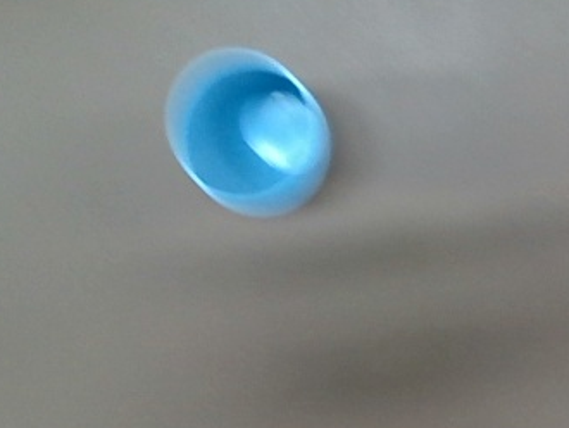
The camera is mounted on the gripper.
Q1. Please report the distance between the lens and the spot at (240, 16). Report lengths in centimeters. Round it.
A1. 45 centimeters.

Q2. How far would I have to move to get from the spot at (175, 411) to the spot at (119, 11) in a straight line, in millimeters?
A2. 276 millimeters.

